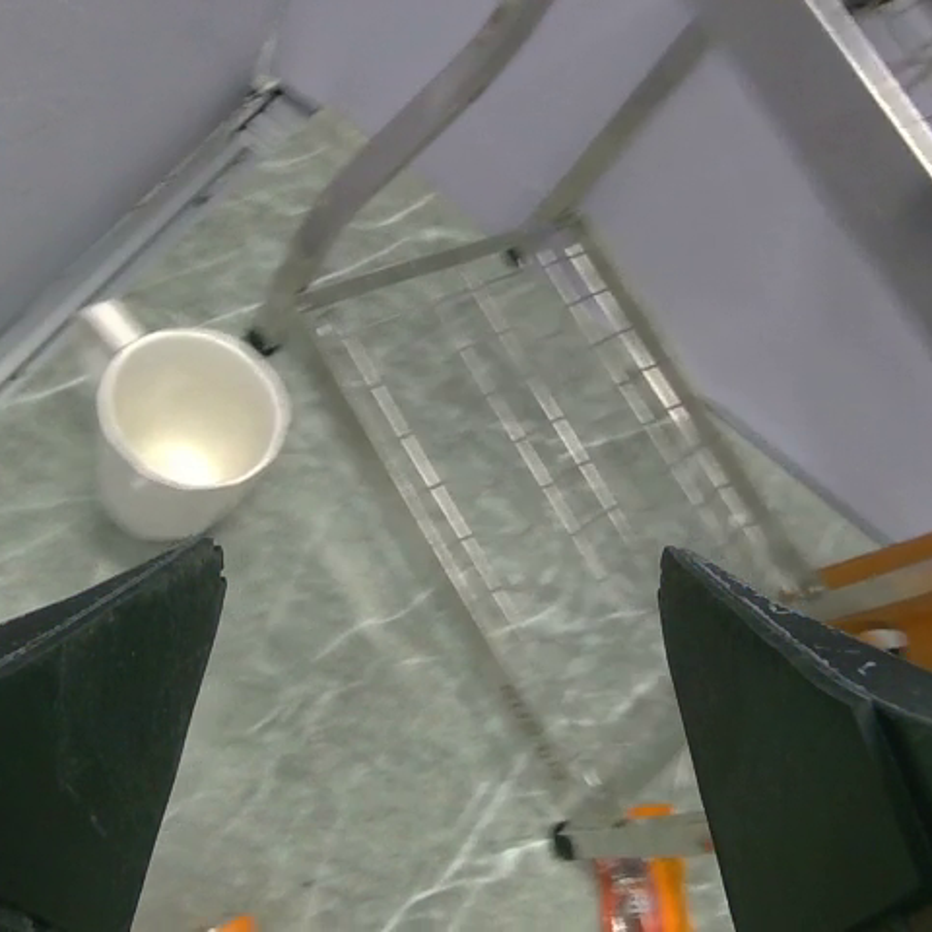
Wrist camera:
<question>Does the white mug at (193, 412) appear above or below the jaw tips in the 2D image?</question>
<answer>above</answer>
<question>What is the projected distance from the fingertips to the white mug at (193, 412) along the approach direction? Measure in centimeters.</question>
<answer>19.6 centimeters</answer>
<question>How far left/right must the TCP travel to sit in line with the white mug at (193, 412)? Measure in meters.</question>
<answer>left: 0.143 meters</answer>
